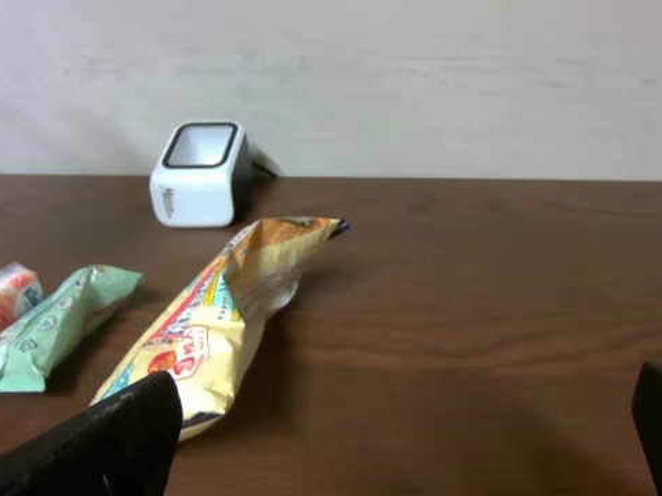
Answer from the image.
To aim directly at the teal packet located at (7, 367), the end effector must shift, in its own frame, down.
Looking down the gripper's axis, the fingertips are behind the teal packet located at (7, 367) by 15.4 centimeters.
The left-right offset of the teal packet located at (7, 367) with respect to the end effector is 25.3 centimeters left.
